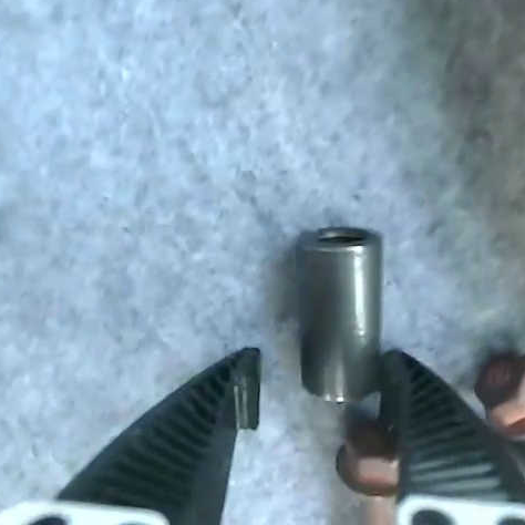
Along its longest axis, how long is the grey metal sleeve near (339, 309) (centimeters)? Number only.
3.7

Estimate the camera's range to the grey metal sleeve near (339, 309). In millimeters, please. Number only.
99

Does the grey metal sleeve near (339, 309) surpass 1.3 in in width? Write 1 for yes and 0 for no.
0

